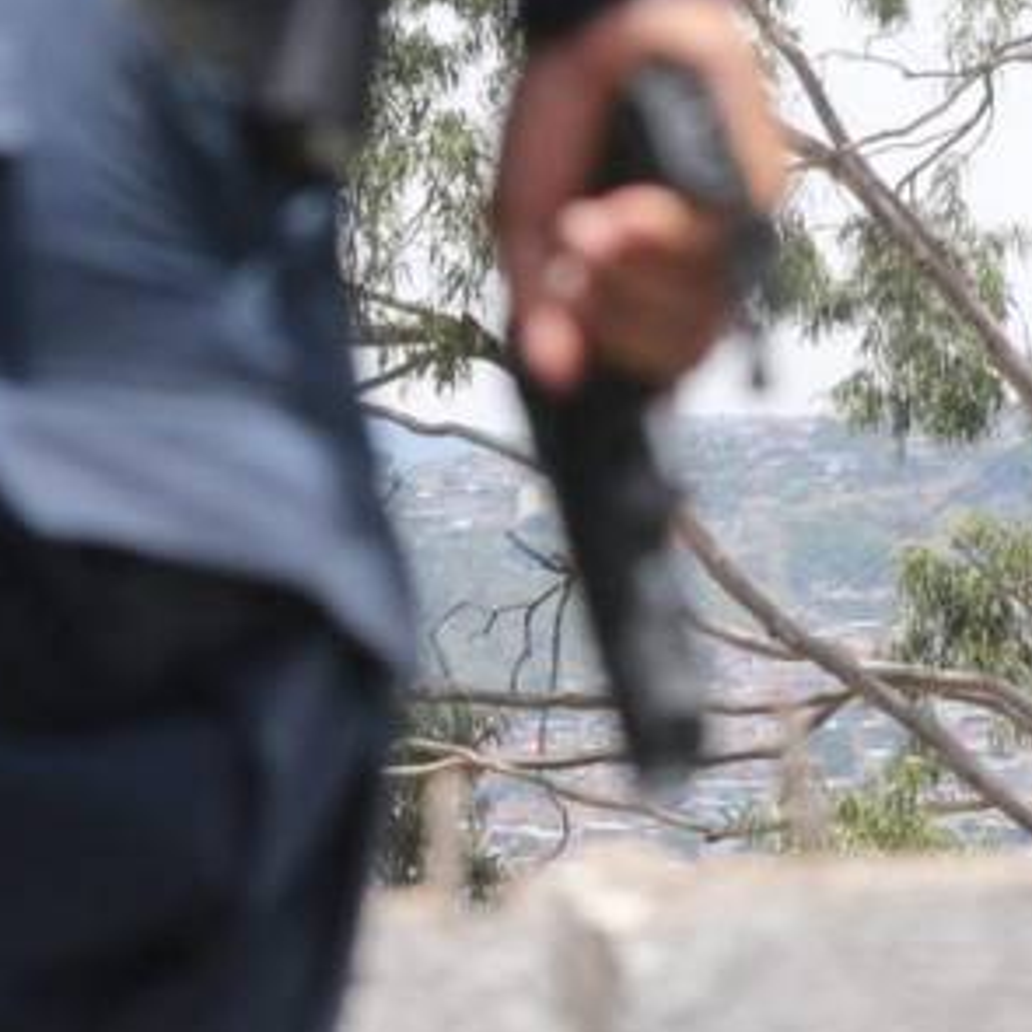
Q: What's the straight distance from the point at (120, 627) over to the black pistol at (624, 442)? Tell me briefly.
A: 0.8 feet or so.
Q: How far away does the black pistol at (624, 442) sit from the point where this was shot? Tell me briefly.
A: I'd say 6.7 feet.
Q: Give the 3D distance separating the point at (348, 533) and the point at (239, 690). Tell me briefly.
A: The distance is about 0.2 feet.
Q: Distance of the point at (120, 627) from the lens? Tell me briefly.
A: Roughly 6.1 feet.
